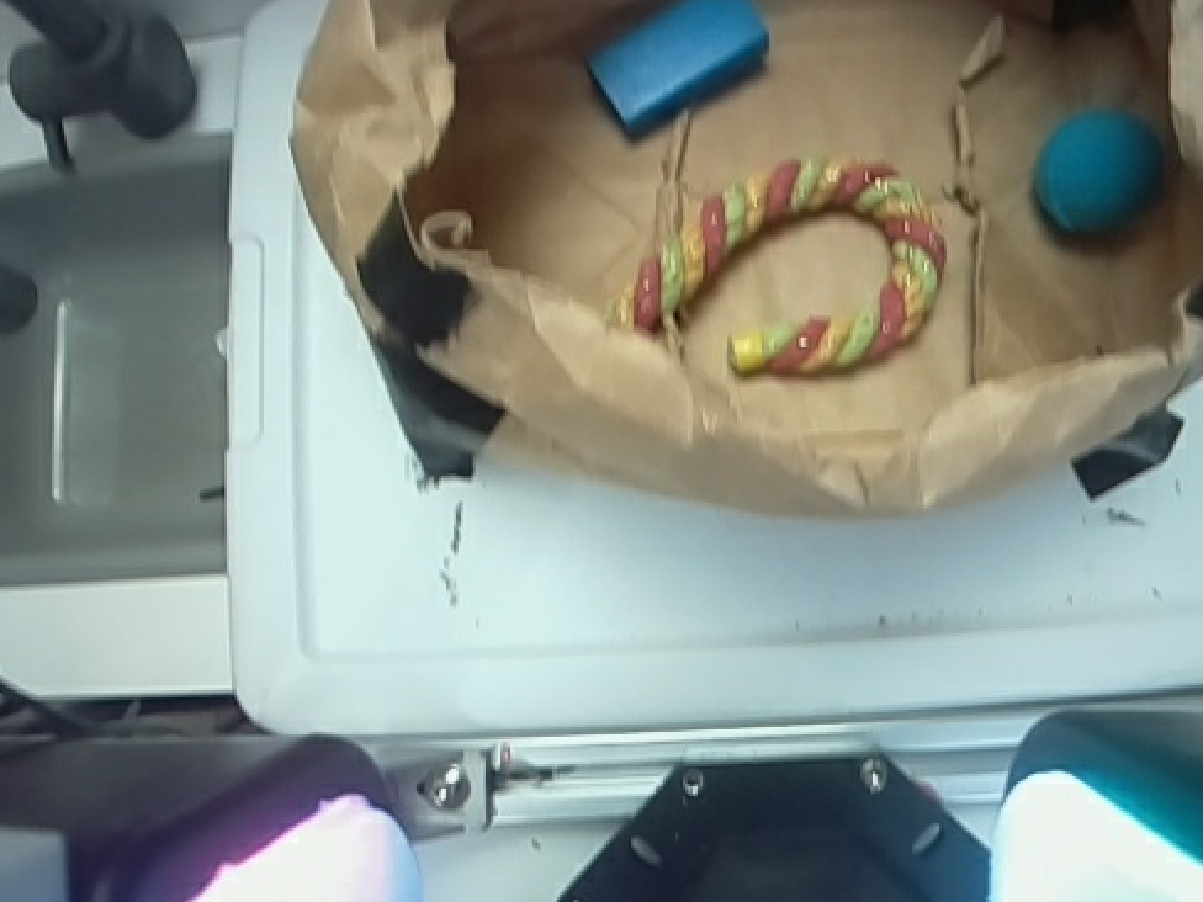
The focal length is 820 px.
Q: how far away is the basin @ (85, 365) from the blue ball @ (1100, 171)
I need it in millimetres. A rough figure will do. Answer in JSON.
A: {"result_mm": 429}
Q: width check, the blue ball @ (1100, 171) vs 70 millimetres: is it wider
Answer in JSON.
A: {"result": false}
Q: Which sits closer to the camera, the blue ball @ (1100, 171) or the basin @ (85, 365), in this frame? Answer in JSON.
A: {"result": "blue ball"}
